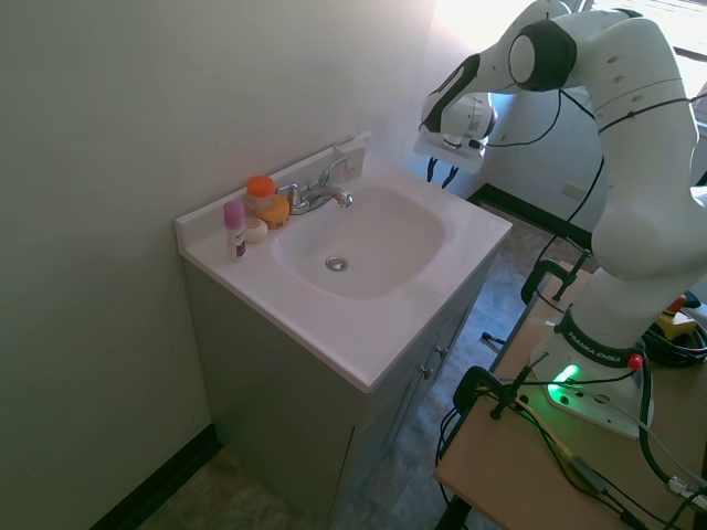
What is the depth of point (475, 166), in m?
1.22
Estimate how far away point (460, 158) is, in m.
1.23
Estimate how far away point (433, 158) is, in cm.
127.1
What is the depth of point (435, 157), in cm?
125.9
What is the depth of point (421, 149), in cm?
126.2
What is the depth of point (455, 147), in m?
1.22
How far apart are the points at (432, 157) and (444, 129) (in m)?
0.21
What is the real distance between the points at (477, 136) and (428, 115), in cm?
13.7
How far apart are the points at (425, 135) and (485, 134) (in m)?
0.21
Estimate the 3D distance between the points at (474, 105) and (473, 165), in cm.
21.6
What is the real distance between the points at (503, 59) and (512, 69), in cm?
2.6
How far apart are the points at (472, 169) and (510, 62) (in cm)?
42.8
